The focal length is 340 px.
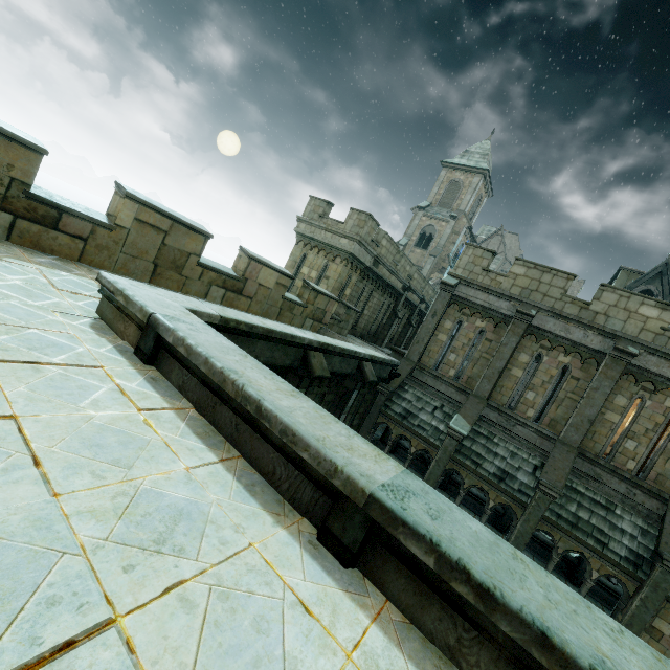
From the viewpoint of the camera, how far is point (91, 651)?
135 cm

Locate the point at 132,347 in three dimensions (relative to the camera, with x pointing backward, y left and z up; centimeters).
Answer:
(-425, 257, -15)

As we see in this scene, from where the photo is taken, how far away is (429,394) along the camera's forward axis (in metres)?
14.3

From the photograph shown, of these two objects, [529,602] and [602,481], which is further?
[602,481]

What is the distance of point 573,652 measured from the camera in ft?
5.74

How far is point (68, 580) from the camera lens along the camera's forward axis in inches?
59.7

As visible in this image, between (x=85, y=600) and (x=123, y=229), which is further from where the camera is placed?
(x=123, y=229)

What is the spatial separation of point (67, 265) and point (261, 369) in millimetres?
5348

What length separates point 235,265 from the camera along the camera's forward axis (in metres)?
10.8

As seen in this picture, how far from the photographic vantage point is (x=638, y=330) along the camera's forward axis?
1136 centimetres

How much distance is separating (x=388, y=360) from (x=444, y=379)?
10.3ft

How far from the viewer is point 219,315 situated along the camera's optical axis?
224 inches

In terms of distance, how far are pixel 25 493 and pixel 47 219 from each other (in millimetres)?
6722

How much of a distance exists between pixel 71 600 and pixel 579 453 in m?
14.4

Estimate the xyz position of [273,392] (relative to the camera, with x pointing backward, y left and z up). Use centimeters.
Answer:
(-334, 61, -57)

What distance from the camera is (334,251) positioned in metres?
16.9

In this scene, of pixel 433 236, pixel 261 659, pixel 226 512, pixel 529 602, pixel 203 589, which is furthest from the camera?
pixel 433 236

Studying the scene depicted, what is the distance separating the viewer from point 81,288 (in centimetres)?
550

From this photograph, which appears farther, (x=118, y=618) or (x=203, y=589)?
(x=203, y=589)

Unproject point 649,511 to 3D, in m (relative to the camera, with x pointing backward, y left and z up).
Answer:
(-10.66, -10.01, -5.62)

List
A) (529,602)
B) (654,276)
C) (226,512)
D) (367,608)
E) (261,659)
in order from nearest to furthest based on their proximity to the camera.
(261,659) → (529,602) → (367,608) → (226,512) → (654,276)

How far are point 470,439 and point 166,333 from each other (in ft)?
39.9

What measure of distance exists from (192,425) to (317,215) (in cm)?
1608
